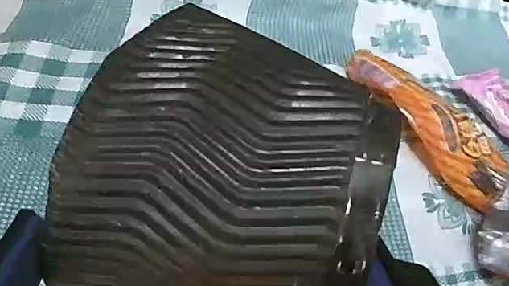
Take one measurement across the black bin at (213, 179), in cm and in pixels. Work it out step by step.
True size ≈ 7.2 cm
Edge pixels: (60, 139), (383, 213)
Apparent size = sqrt((383 - 60)^2 + (213 - 139)^2) = 331 px
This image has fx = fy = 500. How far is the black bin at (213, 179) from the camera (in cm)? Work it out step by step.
Depth = focal length * true size / apparent size = 500 * 7.2 / 331 = 10.9 cm
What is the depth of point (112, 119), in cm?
10.7
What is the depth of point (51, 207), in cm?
10.6
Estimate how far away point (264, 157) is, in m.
0.10
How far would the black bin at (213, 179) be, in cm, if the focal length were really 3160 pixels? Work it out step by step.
Depth = focal length * true size / apparent size = 3160 * 7.2 / 331 = 68.7 cm
